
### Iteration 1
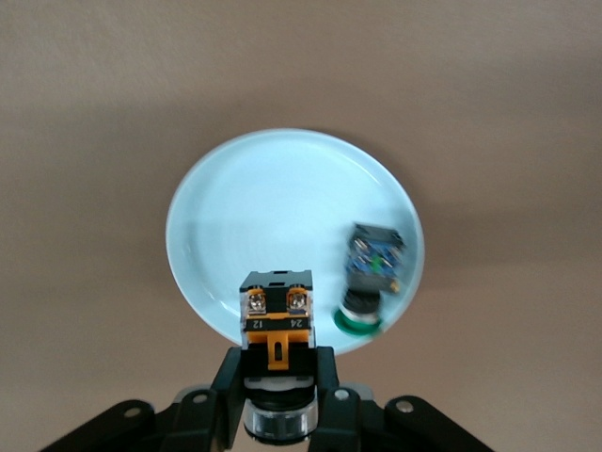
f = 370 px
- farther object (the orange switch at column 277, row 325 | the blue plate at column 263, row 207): blue plate
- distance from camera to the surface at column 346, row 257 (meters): 0.272
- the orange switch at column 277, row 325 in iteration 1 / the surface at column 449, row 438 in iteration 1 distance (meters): 0.070

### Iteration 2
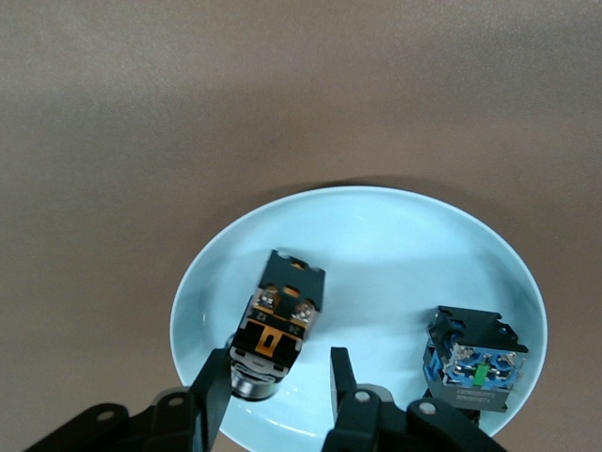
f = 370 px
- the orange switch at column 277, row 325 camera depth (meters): 0.158
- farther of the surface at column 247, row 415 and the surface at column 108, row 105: surface at column 247, row 415
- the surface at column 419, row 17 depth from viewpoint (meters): 0.136

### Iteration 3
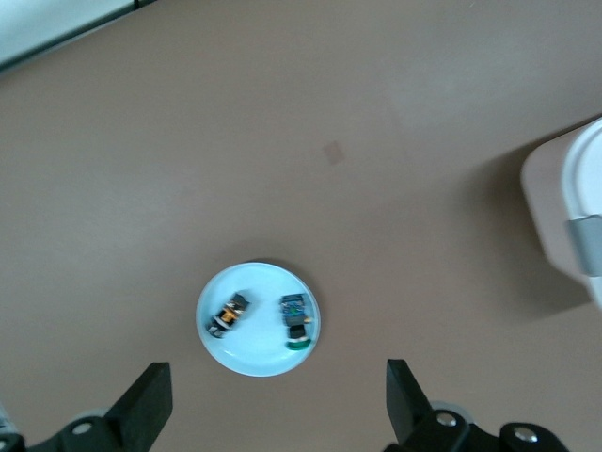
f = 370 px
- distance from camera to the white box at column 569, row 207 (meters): 0.377

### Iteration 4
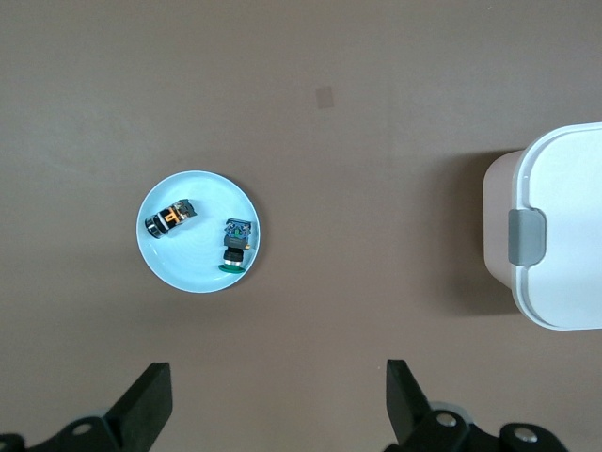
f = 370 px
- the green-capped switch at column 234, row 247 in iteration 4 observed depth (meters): 0.533
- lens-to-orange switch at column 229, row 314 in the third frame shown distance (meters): 0.533
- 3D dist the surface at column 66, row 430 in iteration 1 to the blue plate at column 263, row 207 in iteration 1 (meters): 0.346
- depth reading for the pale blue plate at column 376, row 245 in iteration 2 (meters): 0.171
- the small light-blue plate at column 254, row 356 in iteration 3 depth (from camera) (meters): 0.578
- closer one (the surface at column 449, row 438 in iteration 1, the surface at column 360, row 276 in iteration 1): surface at column 449, row 438 in iteration 1
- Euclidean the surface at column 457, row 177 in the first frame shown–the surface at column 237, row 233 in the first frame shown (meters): 0.162
